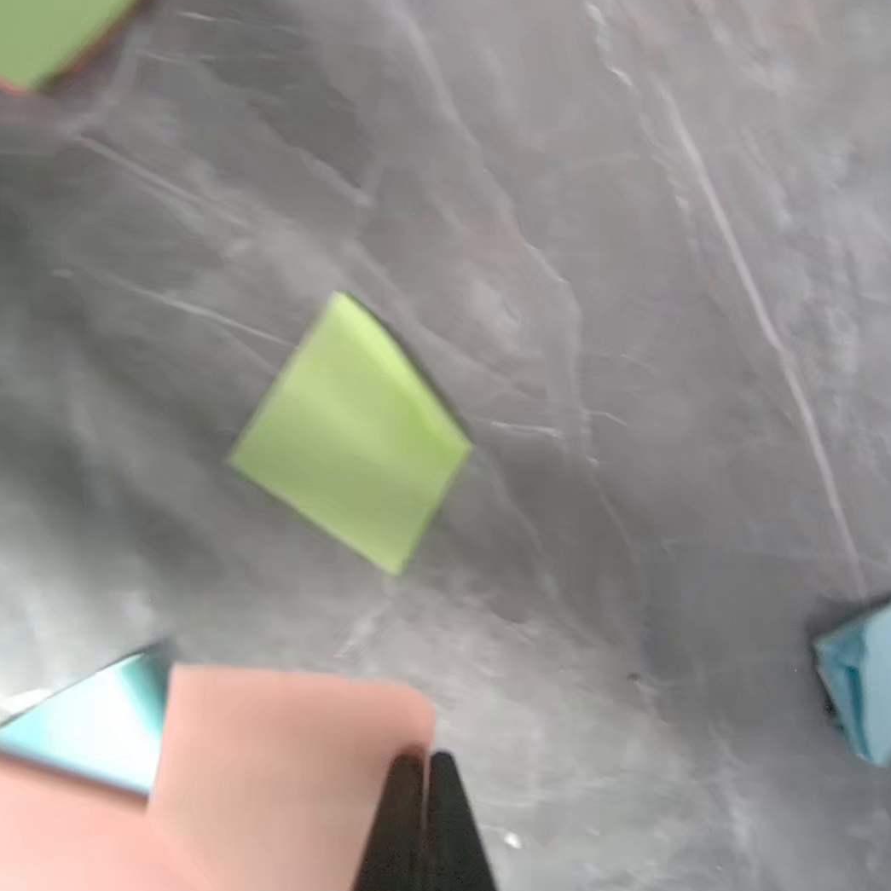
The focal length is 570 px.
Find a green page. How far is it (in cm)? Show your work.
Position in the image: (350, 443)
Opposite edges: (279, 374), (447, 489)
Size in pixels = √((447 − 279)² + (489 − 374)²) = 204 px
Physical size ≈ 7.6 cm
Distance from the camera = focal length × physical size ÷ size in pixels = 570 × 7.6 ÷ 204 = 21.2 cm
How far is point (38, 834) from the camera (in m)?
0.185
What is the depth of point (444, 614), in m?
0.222
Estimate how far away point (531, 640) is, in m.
0.229
